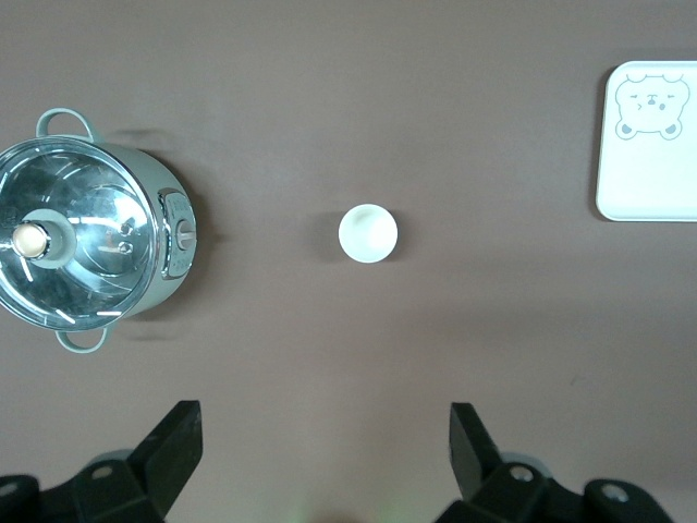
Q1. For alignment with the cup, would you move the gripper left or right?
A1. Right.

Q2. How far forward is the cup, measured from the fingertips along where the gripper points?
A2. Approximately 41.1cm.

